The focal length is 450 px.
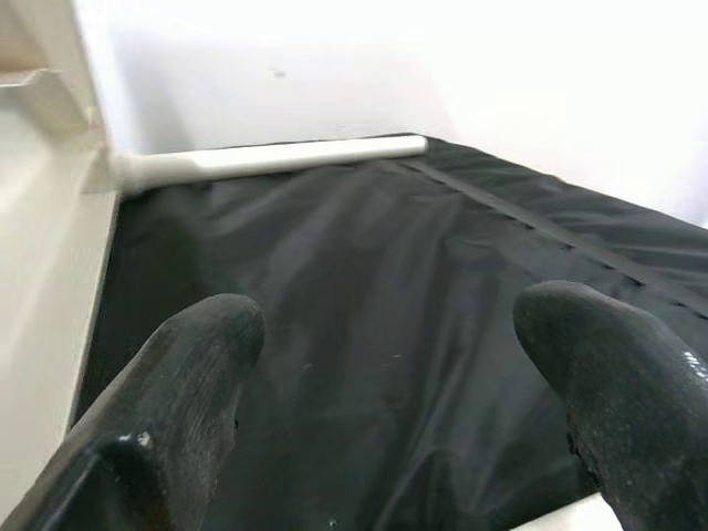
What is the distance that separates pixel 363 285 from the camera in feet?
0.86

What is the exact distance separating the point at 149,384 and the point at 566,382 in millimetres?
69

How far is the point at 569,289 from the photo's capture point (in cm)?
8.7

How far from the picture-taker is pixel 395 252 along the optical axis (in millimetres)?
303

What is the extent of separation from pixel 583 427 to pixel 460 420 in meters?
0.10

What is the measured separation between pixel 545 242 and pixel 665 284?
76 millimetres

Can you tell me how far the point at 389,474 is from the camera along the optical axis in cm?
14.9

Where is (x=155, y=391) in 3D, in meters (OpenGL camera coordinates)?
(-0.027, -0.019, -0.061)

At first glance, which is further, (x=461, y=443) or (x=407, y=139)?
(x=407, y=139)

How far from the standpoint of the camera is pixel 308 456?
6.05 inches

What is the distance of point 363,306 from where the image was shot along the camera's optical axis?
24.0 centimetres

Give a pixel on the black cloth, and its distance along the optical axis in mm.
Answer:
[365,288], 259 mm

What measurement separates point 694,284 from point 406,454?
0.20m

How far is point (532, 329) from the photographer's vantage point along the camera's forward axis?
0.297 ft

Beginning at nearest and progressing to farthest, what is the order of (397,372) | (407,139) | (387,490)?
1. (387,490)
2. (397,372)
3. (407,139)

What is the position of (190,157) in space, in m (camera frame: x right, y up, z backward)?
(-0.188, 0.113, -0.519)

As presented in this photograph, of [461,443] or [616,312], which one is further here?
[461,443]

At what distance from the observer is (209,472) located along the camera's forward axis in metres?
0.07
